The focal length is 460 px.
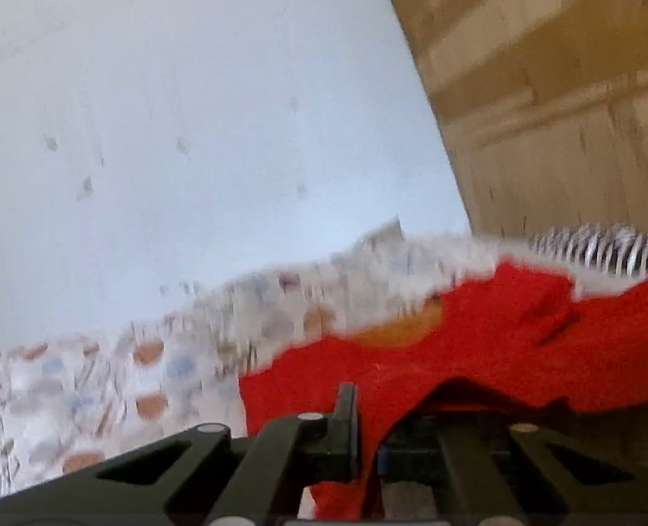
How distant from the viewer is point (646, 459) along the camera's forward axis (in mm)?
204

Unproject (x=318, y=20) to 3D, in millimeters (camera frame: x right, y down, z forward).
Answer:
(-43, -981, 1671)

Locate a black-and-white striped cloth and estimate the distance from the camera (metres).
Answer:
[640,242], 0.670 metres

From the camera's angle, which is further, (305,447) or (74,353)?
(74,353)

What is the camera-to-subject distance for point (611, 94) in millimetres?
878

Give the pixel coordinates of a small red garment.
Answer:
(516,350)

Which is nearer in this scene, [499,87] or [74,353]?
[74,353]

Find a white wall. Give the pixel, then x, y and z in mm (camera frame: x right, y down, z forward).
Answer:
(145,104), at (-679, -598, 1567)

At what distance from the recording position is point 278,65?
165.3 cm

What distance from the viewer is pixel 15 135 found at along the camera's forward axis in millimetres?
1464

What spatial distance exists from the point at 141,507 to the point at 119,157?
5.645 ft

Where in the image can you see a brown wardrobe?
(609, 73)

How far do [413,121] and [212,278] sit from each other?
985mm

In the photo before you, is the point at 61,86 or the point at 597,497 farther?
the point at 61,86

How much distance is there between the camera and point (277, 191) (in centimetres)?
167.0

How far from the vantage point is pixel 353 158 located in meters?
1.715

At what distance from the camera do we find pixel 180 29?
1.577 metres

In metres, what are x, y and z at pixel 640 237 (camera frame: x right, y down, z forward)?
(0.566, -0.053, 0.684)

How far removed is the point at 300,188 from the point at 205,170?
0.357 meters

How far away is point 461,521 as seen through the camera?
5.8cm

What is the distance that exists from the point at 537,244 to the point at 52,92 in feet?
5.788
